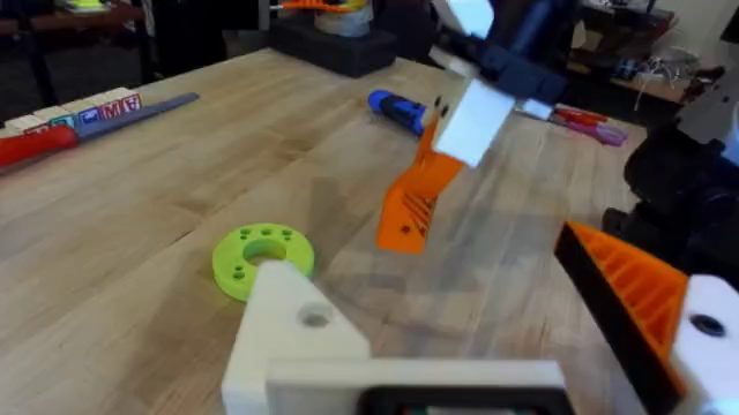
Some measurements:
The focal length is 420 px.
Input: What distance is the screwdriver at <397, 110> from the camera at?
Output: 65.8cm.
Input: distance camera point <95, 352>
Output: 29.8cm.
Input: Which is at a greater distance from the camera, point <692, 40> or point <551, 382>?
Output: Point <692, 40>.
